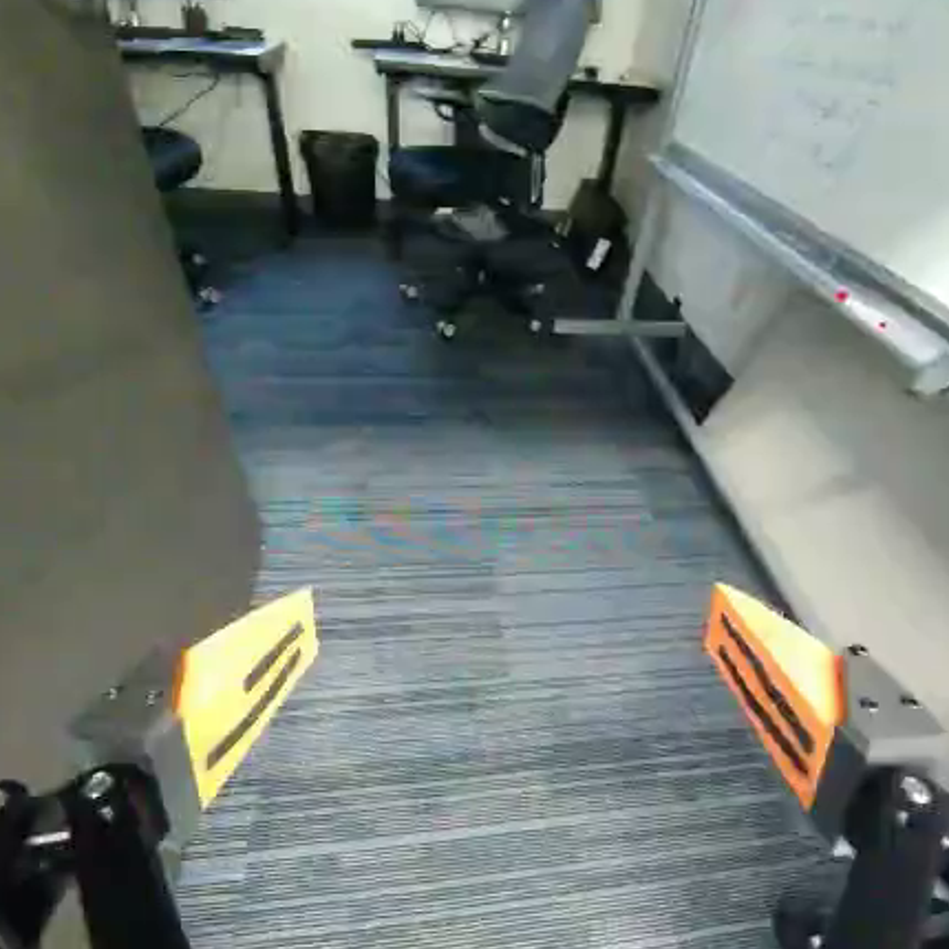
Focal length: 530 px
| the waste bin located at column 340, row 162 width estimate | 0.31 m |
| the waste bin located at column 340, row 162 camera distance | 2.53 m |
